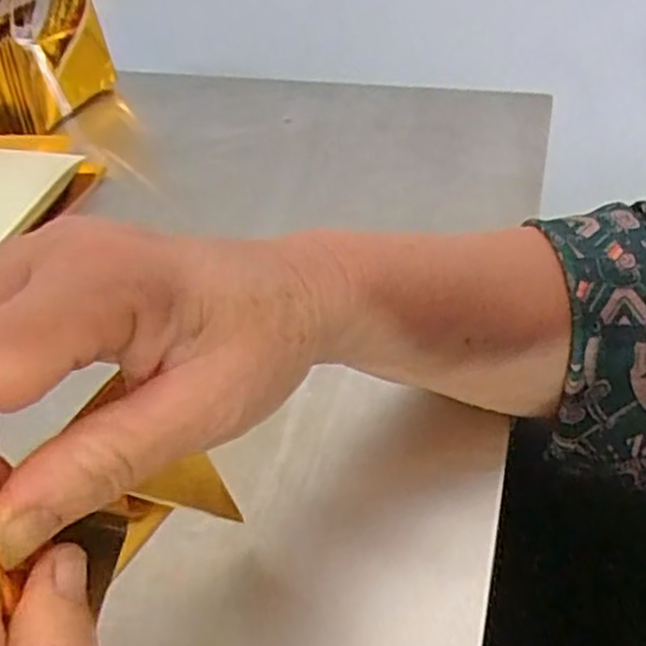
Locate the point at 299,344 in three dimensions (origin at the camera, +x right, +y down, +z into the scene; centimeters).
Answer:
(-0.6, 0.6, 22.6)

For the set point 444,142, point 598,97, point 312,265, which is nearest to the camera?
point 312,265

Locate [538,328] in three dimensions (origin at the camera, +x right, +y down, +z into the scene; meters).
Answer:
(0.088, 0.002, 0.295)

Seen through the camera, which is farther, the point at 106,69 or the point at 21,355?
the point at 106,69

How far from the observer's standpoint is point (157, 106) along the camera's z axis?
601 millimetres

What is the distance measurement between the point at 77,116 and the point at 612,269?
1.409ft

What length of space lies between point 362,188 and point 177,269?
0.289 m

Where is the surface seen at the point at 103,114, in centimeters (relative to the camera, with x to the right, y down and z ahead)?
(-16.3, -15.9, 59.8)

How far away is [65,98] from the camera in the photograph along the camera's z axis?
1.887ft

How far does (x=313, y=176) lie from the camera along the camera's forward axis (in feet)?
1.622

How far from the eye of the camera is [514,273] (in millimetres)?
295

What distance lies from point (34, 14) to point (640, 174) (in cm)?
61.9

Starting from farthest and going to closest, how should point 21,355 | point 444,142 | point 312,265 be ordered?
1. point 444,142
2. point 312,265
3. point 21,355

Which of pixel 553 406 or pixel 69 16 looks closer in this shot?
pixel 553 406

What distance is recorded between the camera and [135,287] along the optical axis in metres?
0.191

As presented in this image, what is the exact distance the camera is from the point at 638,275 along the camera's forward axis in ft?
1.018

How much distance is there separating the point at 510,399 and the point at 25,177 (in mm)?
360

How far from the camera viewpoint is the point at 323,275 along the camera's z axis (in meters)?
0.243

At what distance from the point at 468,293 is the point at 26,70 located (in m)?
0.386

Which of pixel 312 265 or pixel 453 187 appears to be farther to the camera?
pixel 453 187

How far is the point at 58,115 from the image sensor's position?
59.0cm

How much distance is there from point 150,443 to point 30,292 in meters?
0.046

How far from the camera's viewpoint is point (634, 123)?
0.775m
